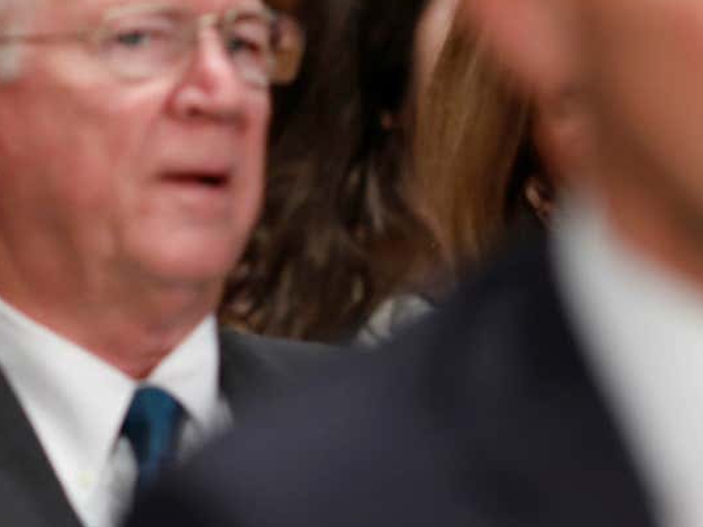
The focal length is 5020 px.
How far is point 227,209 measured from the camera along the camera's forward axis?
15.3 feet

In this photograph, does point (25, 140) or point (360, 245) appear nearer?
point (25, 140)

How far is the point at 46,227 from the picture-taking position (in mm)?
4685

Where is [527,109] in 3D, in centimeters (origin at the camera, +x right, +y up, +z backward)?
(21, 19, -610)

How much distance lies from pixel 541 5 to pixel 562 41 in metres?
0.03

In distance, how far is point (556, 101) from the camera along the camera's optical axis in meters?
5.79

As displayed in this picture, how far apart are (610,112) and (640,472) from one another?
0.17 m

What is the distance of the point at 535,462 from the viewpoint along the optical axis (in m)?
2.34

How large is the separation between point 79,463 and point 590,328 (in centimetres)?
225

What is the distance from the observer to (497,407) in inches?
93.8

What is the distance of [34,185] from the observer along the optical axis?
15.4 ft

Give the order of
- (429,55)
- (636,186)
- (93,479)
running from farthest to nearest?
(429,55) → (93,479) → (636,186)

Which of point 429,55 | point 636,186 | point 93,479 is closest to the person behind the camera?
point 636,186

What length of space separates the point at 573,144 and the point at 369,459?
3.51 meters

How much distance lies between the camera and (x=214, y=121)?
4650mm

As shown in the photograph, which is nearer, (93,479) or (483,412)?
(483,412)

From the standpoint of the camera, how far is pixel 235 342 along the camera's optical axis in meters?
5.04

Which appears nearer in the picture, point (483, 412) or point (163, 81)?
point (483, 412)

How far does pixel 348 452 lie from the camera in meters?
2.38

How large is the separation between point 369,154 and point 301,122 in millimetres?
167

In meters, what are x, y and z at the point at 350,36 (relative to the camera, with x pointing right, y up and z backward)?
(0.00, 0.33, -7.25)

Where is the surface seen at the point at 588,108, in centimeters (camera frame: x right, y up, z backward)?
(11, 7, -239)

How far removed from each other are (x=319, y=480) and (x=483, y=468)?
0.25ft
